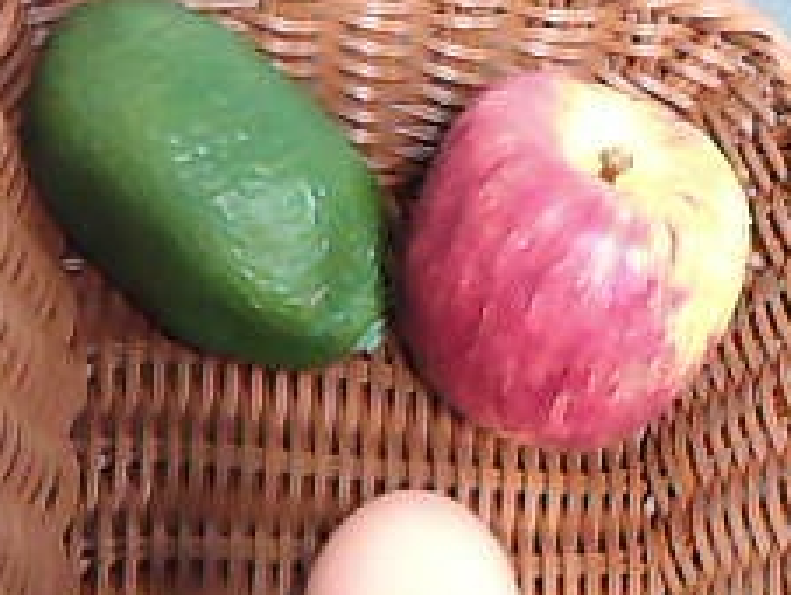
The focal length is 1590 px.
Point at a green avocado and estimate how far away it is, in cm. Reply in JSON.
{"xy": [190, 166], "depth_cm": 30.2}
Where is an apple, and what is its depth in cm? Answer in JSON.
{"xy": [572, 278], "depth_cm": 30.6}
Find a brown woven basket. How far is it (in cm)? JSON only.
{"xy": [96, 505], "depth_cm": 32.2}
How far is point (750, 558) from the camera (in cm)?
34.4
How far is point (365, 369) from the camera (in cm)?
35.8
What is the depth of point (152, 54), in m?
0.304
